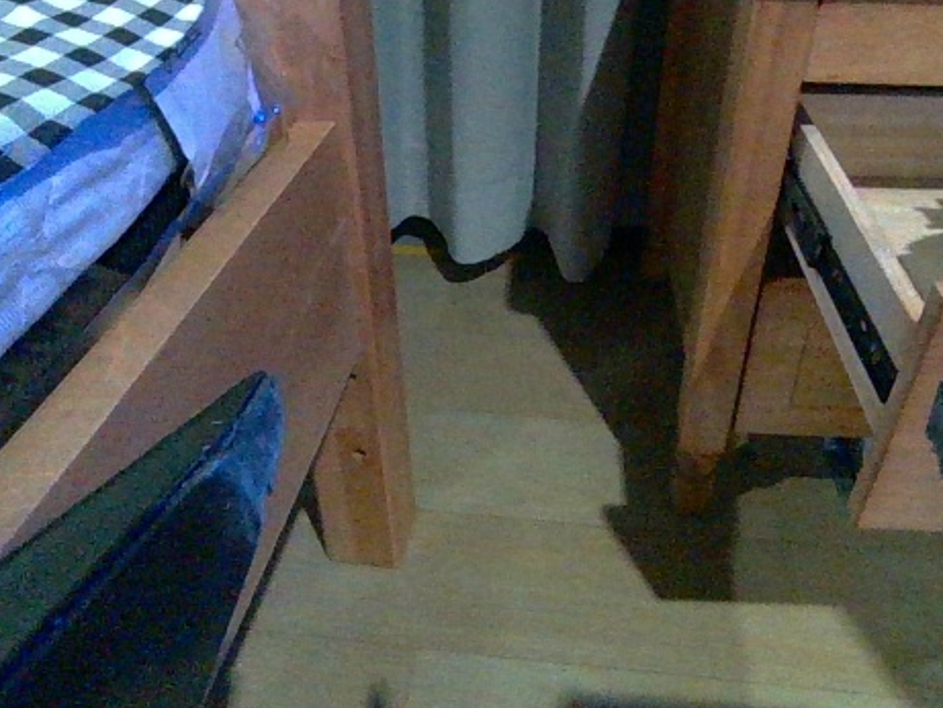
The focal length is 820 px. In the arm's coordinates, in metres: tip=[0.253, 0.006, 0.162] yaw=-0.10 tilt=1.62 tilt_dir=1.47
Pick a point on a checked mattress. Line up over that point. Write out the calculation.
Checked mattress: pixel (19, 82)
Where the gripper would land: below the picture
Offset right in the picture: about -0.174 m
Offset up in the picture: about 0.176 m
Picture right, in the arm's axes = (cos(yaw), sin(yaw)) = (cos(-0.10), sin(-0.10)) = (0.995, -0.100)
Picture up, in the arm's axes = (-sin(yaw), cos(yaw)) = (0.100, 0.995)
Move = offset right * picture right + offset up * picture up = -0.174 * (0.995, -0.100) + 0.176 * (0.100, 0.995) = (-0.156, 0.193) m
New position = tip + move = (0.253, 0.006) + (-0.156, 0.193) = (0.097, 0.199) m
Distance to move = sqrt((-0.156)^2 + 0.193^2) = 0.248 m
Lined up to begin with (within 0.02 m)? 0.248 >= 0.02, so no
